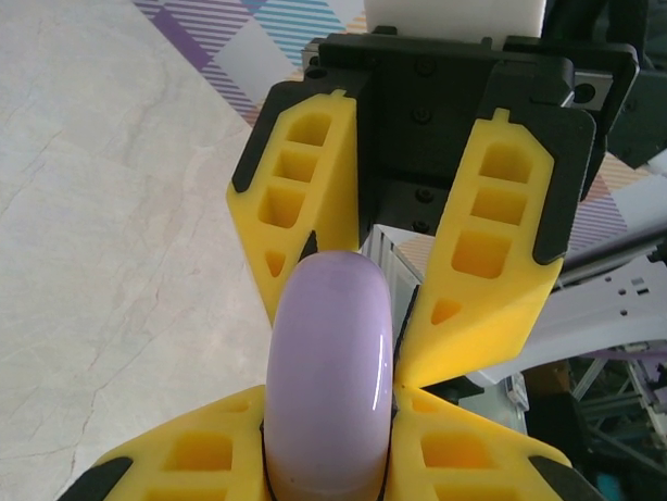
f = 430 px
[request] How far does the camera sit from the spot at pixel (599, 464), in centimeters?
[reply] approx. 251.1 centimetres
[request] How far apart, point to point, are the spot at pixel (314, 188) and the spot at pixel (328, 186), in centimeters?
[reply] approx. 0.3 centimetres
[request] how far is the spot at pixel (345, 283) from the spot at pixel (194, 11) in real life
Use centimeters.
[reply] approx. 62.7 centimetres
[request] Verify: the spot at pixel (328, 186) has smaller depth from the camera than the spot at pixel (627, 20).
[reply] yes
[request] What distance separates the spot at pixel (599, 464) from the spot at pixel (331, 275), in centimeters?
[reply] approx. 315.7 centimetres
